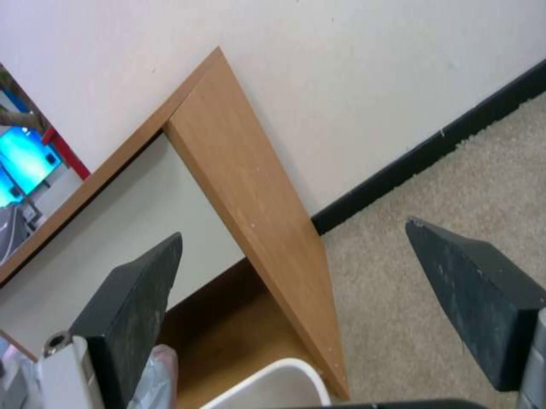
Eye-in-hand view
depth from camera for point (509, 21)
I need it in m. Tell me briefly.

Along the camera's viewing axis, point (509, 21) is 0.621 meters out.

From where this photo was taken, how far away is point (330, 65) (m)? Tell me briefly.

The distance between the lens and point (330, 65) is 0.647 meters.

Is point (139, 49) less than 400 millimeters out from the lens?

no

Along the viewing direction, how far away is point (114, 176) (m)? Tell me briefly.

In this image, the depth of point (114, 176) is roughly 0.316 meters.

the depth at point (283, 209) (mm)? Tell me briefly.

Point (283, 209) appears at a camera distance of 545 millimeters.

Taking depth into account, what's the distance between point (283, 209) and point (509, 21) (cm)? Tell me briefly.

From point (283, 209) to point (509, 21) it is 61.1 centimeters.

